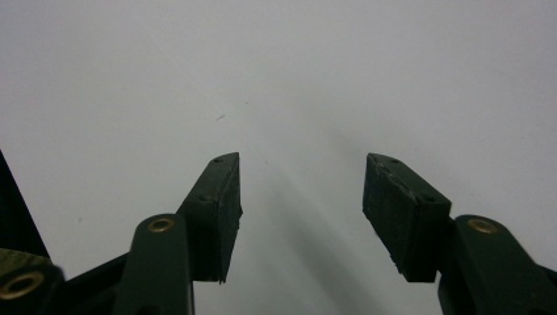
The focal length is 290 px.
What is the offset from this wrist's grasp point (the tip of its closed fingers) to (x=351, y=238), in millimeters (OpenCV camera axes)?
(30, 36, 37)

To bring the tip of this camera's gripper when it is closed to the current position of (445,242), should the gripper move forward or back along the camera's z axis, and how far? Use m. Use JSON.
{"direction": "back", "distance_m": 0.042}

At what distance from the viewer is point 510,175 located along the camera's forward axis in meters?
0.157

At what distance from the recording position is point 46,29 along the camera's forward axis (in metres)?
0.217

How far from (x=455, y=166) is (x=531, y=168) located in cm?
4.1

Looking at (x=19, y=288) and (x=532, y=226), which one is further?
(x=532, y=226)

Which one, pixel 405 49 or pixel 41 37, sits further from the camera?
pixel 41 37

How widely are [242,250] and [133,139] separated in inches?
3.83

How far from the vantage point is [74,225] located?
159mm

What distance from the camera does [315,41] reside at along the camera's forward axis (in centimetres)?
19.9

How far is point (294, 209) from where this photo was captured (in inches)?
6.17

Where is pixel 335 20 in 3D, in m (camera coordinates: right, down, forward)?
(0.041, -0.099, 0.205)

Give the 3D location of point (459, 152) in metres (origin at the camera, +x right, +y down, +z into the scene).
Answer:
(0.104, -0.002, 0.163)

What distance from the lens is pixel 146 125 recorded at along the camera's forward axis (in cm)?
18.1

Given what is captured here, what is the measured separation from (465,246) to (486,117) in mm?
145

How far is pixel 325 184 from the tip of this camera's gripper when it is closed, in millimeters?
52

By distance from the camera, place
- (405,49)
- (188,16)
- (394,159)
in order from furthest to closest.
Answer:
(188,16)
(405,49)
(394,159)

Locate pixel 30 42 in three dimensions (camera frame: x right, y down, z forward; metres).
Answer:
(-0.186, -0.086, 0.213)

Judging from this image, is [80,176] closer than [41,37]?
Yes

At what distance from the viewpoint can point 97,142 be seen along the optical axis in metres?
0.178

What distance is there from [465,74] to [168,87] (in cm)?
19.4

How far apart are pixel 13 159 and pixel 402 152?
0.237m

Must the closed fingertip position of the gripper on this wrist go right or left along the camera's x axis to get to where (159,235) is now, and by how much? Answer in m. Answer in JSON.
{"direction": "left", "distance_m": 0.035}

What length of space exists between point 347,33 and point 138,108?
151mm

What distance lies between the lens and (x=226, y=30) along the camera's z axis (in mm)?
206

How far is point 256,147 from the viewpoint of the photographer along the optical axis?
171 millimetres

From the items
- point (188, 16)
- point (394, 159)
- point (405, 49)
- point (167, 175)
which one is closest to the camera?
point (394, 159)
